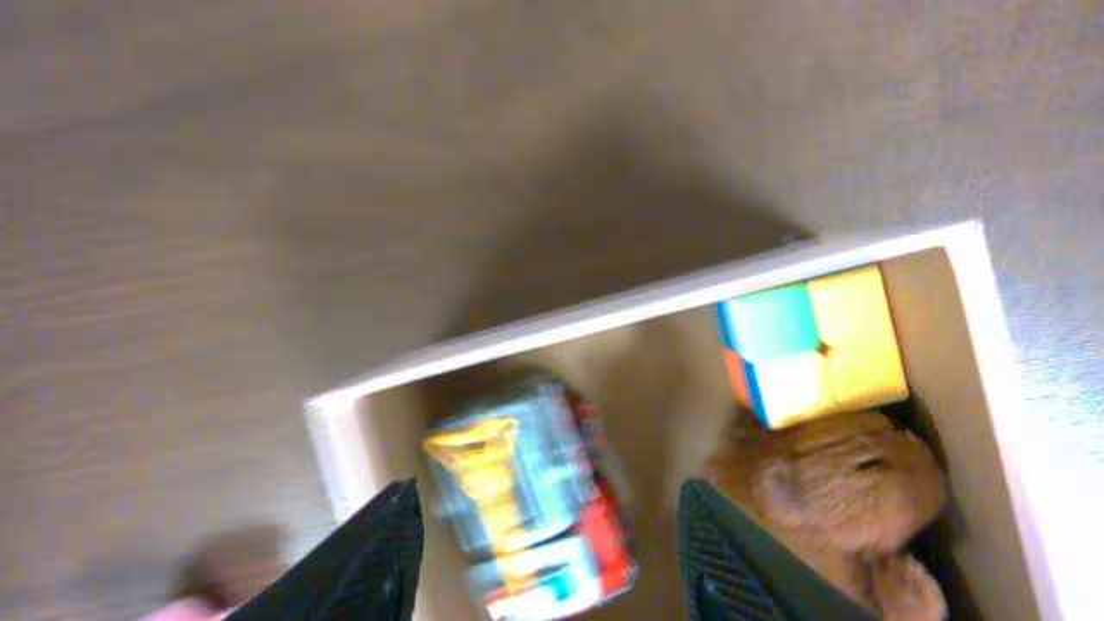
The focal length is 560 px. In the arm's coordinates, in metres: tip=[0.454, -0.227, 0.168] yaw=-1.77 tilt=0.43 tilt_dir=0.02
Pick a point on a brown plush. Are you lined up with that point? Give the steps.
Brown plush: at (834, 480)
Going straight down, the gripper lands at: (589, 371)
Offset right in the image ~ 0.087 m
Offset up in the image ~ -0.026 m
Image right, in the arm's axes = (cos(yaw), sin(yaw)) = (cos(-1.77), sin(-1.77)) = (-0.198, -0.980)
Image up, in the arm's axes = (-sin(yaw), cos(yaw)) = (0.980, -0.198)
Move = offset right * image right + offset up * image up = 0.087 * (-0.198, -0.980) + (-0.026) * (0.980, -0.198) = (-0.043, -0.080) m
Target = tip + move = (0.454, -0.227) + (-0.043, -0.080) = (0.411, -0.307) m
Distance to move = sqrt((-0.043)**2 + (-0.080)**2) = 0.091 m
Lined up (within 0.02 m)? 0.091 >= 0.02, so no
